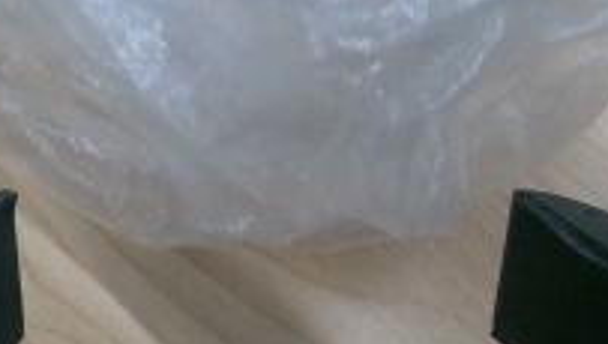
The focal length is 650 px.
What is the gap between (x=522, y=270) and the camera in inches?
3.61

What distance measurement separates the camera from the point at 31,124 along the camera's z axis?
15.1cm

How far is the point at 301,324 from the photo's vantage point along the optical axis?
15.1cm

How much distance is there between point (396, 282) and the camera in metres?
0.16

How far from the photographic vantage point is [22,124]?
5.99 inches

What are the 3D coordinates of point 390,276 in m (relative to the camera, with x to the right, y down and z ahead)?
(0.020, 0.025, 0.160)

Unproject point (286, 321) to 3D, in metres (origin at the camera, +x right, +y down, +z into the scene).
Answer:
(-0.004, 0.035, 0.151)

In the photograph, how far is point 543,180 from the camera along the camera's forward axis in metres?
0.18

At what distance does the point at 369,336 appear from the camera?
5.99 inches

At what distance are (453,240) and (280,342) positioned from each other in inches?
1.99

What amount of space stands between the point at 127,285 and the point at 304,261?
4.3cm

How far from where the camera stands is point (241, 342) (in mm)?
147

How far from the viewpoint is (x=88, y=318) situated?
144 mm

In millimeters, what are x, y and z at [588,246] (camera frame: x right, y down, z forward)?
(33, 9, 83)

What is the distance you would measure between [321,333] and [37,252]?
0.230 feet

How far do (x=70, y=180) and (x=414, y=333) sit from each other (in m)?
0.09
